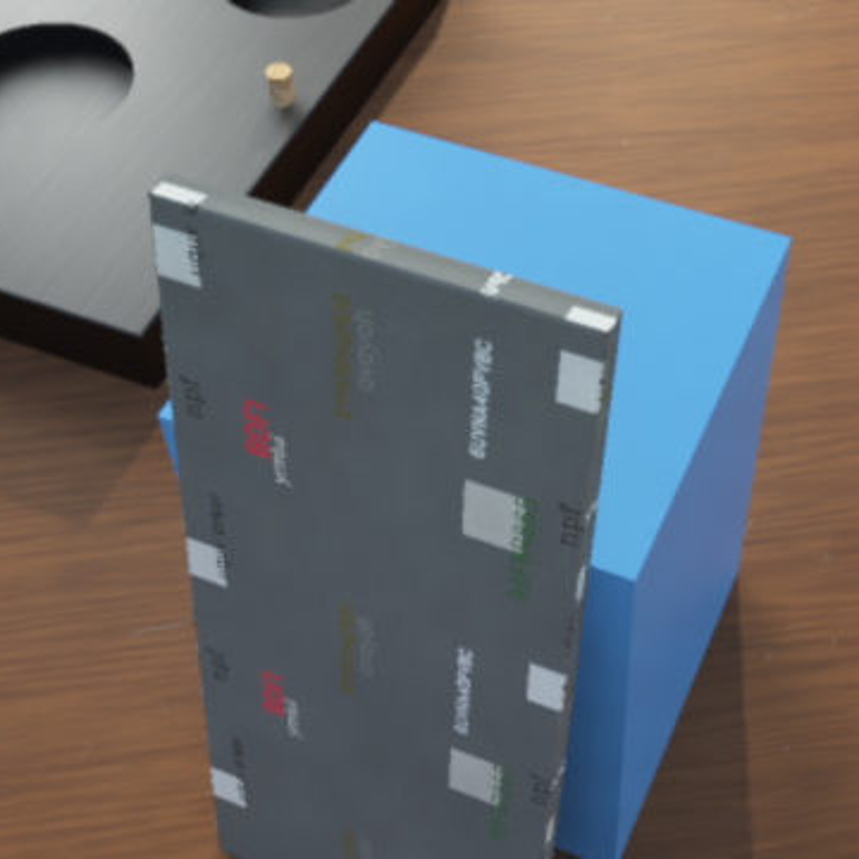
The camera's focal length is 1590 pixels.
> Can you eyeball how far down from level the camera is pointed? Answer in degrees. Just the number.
51
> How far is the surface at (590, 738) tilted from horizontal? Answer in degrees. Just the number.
90
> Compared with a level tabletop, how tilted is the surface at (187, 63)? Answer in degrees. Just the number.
0
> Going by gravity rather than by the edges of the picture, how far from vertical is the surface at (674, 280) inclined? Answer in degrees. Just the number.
90
